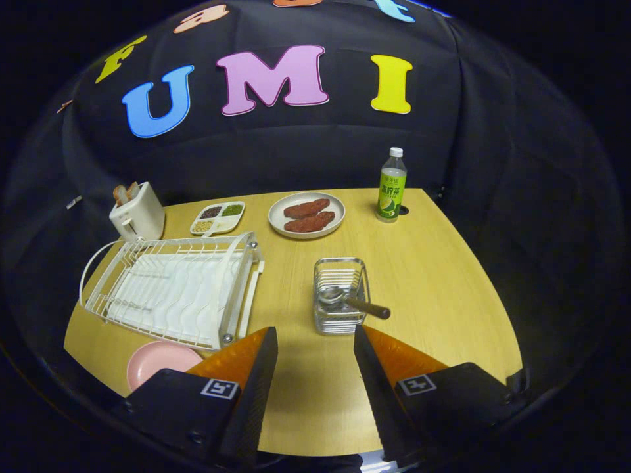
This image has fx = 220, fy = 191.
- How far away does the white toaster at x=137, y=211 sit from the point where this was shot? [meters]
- about 0.436 m
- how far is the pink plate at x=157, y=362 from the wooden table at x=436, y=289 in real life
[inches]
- about 21.6 in
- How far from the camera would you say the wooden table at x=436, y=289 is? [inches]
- about 14.4 in
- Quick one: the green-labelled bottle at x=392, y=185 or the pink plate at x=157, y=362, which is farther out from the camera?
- the green-labelled bottle
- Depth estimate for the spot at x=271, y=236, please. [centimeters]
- about 53.0 cm
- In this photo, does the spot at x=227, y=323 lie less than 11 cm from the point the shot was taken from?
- nope
